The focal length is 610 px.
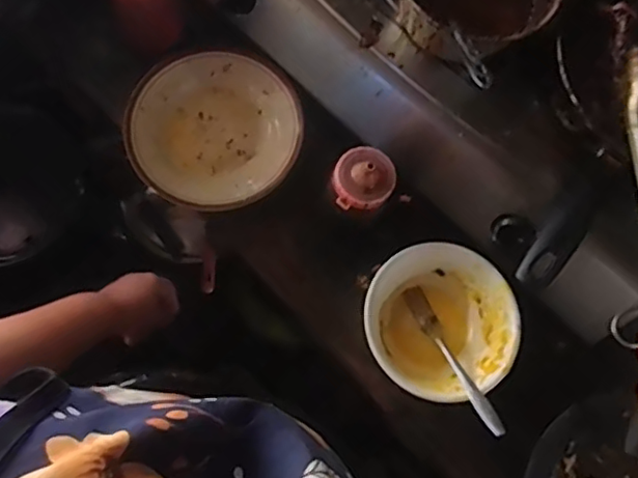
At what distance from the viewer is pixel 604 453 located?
2.175 ft

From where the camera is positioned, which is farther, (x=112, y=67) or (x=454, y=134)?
(x=112, y=67)

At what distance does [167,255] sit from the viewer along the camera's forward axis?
1.284 metres

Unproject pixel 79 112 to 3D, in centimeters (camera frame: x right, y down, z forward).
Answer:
(-49.1, -26.0, 119.8)

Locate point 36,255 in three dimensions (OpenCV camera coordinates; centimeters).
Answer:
(-60.4, 3.3, 127.1)

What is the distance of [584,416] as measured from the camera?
65.6 centimetres

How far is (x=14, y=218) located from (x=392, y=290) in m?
0.909

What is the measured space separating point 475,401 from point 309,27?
442 mm

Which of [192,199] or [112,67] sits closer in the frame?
[192,199]

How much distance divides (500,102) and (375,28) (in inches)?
6.33

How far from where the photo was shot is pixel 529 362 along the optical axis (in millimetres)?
757

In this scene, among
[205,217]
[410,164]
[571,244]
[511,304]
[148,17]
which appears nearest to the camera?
[571,244]

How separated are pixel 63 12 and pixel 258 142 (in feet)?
1.851

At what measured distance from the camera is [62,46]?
3.579 feet

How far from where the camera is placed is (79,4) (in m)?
1.035

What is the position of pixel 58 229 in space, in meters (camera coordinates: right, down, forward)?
(-0.559, -0.022, 1.273)

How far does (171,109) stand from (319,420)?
758mm

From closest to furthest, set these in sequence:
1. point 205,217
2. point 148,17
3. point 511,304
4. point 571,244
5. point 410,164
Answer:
point 571,244
point 511,304
point 410,164
point 148,17
point 205,217

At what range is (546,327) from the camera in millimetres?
762

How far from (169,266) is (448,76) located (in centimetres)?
80.7

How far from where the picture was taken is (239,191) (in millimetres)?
718

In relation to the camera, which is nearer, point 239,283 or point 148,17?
point 148,17

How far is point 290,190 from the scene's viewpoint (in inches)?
49.38
